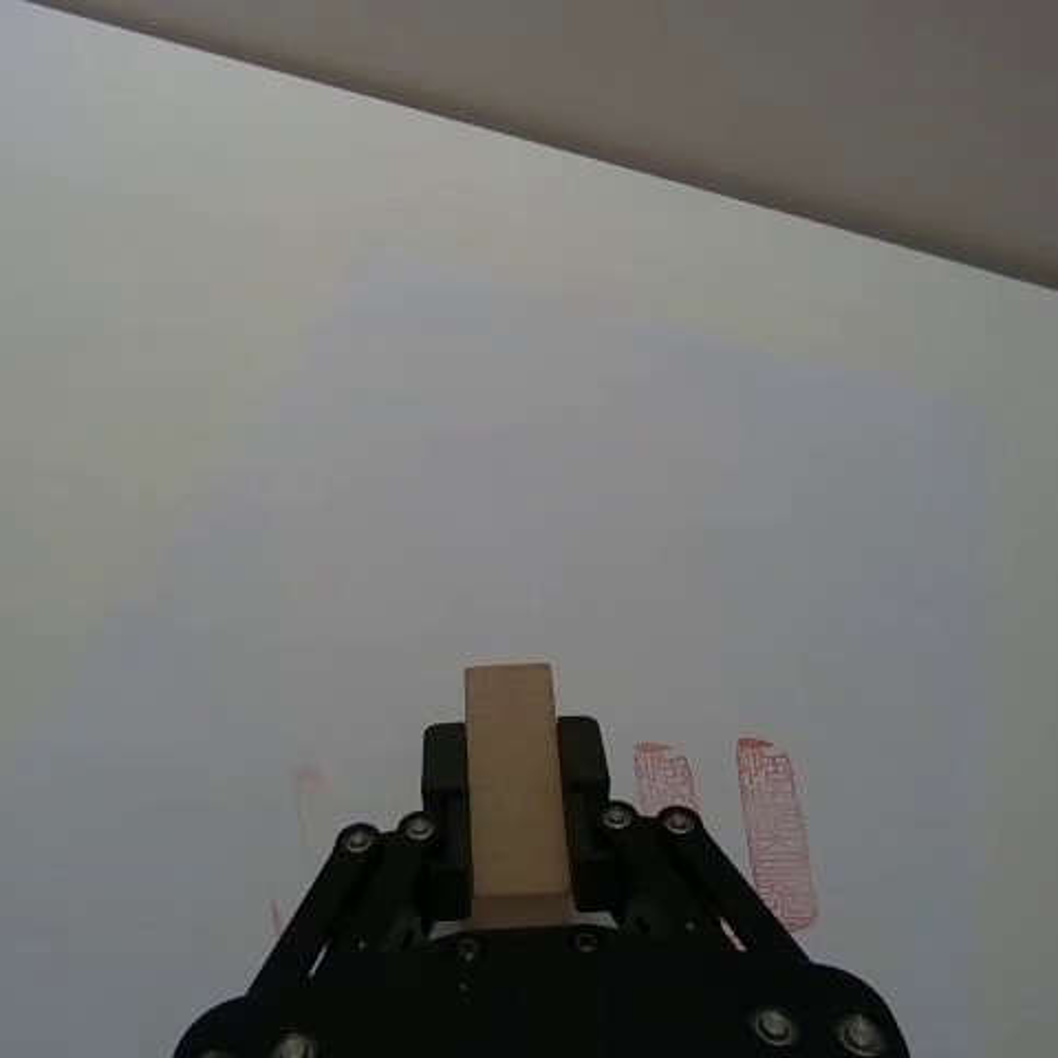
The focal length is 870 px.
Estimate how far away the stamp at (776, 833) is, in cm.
19.8
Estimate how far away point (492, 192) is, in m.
0.268
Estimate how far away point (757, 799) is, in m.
0.194
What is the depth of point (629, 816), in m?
0.154
